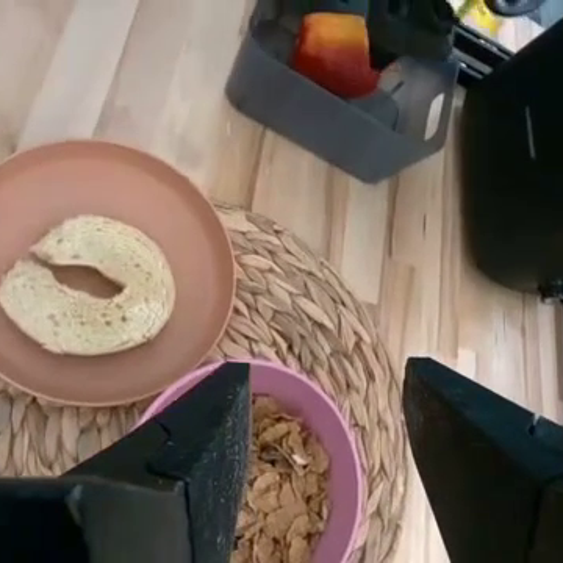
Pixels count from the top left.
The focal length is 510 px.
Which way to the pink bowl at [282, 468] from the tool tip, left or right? Left
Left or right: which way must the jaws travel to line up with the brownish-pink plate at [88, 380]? Left
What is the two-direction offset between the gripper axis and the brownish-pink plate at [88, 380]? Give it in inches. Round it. 6 in left, 5 in down
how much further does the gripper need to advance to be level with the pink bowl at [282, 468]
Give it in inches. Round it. 6 in
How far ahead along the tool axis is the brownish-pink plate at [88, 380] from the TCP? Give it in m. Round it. 0.19 m
